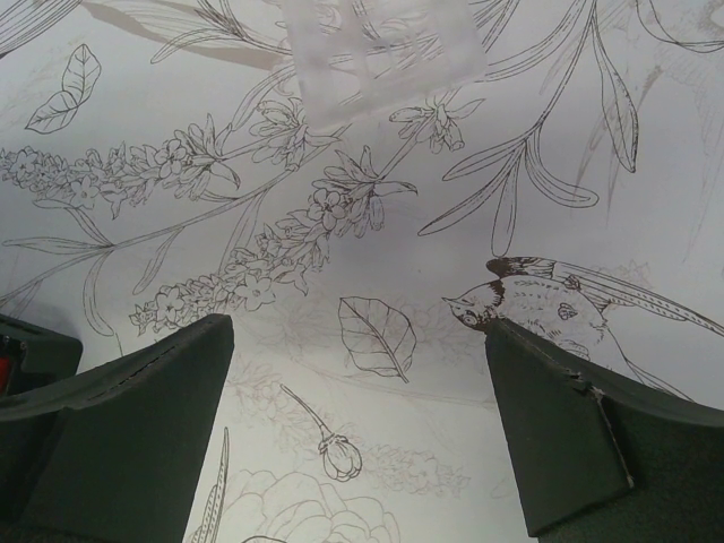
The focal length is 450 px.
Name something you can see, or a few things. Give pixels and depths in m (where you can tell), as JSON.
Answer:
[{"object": "fuse box", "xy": [23, 354], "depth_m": 0.219}, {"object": "clear plastic lid", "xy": [379, 52]}]

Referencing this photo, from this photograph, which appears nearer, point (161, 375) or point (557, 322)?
point (161, 375)

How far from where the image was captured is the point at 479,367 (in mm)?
200

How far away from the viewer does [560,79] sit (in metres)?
0.210

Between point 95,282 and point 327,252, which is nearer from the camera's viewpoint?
point 327,252

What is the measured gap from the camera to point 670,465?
6.1 centimetres

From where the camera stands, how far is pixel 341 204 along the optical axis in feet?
0.743

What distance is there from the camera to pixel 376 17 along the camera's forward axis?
23.7 cm

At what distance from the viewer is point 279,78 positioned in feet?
0.806

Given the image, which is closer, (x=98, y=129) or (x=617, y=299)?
(x=617, y=299)

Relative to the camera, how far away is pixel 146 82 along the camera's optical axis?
26.7 centimetres

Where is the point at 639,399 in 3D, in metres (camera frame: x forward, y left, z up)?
(0.081, -0.050, -0.023)

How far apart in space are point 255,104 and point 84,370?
0.584ft

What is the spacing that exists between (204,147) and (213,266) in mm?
69

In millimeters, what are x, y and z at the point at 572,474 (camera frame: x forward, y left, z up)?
(90, -42, -41)

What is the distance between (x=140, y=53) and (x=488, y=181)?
8.86 inches

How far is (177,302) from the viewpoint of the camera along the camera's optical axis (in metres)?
0.241

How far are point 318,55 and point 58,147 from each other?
0.175 m
